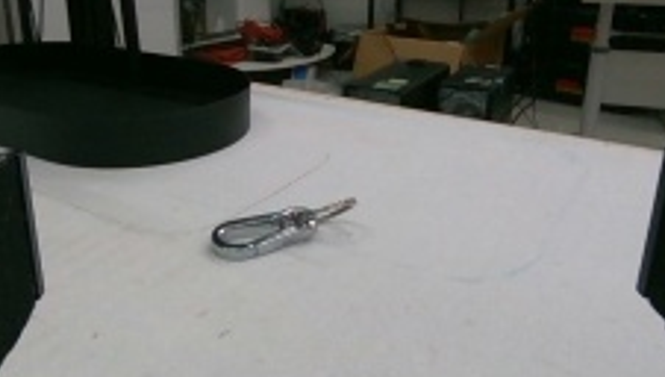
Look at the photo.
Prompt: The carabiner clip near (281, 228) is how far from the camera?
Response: 28.4 centimeters.

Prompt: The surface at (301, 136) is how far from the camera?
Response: 41.9 centimeters.

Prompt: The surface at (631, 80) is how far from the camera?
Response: 166.3 centimeters.

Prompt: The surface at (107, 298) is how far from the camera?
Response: 24.1 centimeters.

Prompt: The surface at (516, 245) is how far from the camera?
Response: 28.9 centimeters.

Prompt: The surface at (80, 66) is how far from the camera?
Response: 54.3 centimeters.

